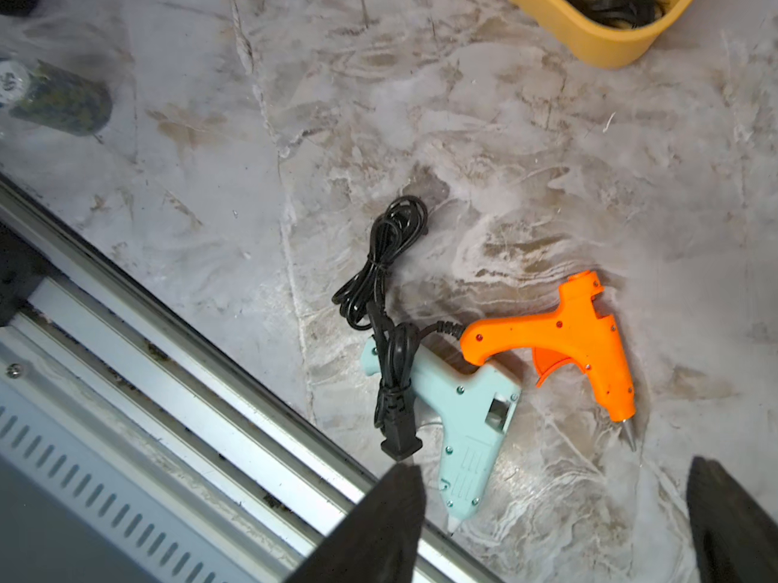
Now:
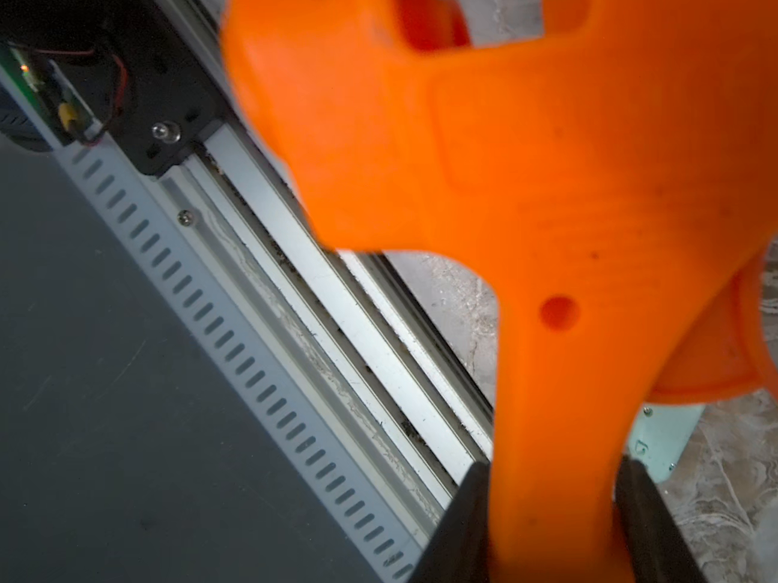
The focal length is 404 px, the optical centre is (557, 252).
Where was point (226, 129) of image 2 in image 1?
[48, 282]
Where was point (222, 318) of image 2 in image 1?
[65, 455]
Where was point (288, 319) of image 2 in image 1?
[130, 432]
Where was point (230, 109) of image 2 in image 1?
[50, 263]
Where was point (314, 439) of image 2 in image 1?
[176, 544]
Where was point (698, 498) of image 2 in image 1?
[546, 464]
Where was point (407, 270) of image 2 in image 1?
[235, 350]
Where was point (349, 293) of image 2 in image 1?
[186, 388]
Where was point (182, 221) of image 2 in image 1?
[11, 374]
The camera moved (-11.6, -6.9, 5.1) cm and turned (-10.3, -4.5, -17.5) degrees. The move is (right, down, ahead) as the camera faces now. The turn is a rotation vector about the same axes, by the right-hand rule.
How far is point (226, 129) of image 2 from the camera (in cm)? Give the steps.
In image 1: (48, 282)
Lens distortion: small, but non-square pixels can throw off triangulation
Depth ≈ 26.1 cm
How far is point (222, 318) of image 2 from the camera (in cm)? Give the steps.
In image 1: (65, 455)
Lens distortion: small, but non-square pixels can throw off triangulation
Depth ≈ 27.5 cm
